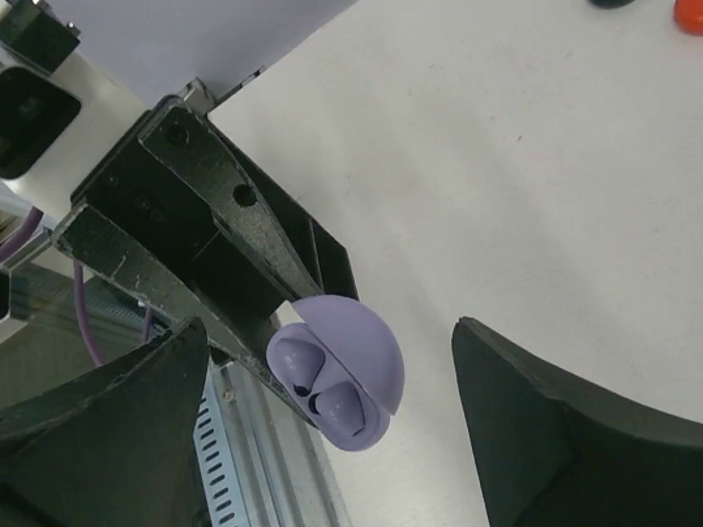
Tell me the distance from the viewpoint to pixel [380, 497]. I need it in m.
I'd estimate 0.385 meters.
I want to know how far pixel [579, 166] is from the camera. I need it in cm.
41.3 centimeters from the camera.
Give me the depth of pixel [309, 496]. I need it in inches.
It's about 16.1 inches away.
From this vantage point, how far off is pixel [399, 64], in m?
That's 0.536 meters.
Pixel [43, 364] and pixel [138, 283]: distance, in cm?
Around 54.8 centimeters.
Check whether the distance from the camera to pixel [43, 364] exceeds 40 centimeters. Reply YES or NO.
YES
